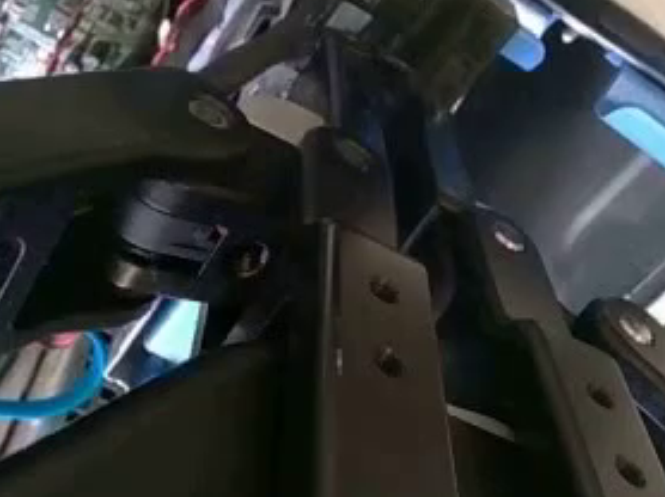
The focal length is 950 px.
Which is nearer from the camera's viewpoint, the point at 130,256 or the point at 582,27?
the point at 130,256

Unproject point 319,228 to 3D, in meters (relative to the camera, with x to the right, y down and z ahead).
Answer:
(-0.001, -0.002, 0.100)

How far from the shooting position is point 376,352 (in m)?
0.087

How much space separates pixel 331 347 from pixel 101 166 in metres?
0.030

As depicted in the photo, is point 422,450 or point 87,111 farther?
point 87,111

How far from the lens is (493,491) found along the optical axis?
8.9cm

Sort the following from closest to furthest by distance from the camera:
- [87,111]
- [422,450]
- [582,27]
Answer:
[422,450] → [87,111] → [582,27]

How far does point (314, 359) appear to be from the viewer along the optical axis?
0.084 meters

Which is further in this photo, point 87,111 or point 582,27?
point 582,27

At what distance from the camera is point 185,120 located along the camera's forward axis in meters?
0.108

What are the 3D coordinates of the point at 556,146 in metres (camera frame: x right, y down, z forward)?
(0.052, -0.024, 0.219)

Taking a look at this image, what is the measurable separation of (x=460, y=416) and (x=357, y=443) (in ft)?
0.076

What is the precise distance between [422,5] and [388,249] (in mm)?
31

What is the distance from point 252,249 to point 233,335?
1.1 cm

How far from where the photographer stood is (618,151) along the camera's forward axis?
0.198 m

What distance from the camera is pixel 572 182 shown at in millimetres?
208

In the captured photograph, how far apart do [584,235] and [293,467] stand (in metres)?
0.133

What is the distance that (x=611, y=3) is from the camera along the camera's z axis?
14.0 centimetres

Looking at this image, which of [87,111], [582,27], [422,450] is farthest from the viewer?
[582,27]

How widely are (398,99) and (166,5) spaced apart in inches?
6.39

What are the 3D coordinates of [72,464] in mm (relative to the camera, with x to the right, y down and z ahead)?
(-19, 16, 72)

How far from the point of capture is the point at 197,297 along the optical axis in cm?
11.3

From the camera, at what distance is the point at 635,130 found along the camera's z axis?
0.150 metres
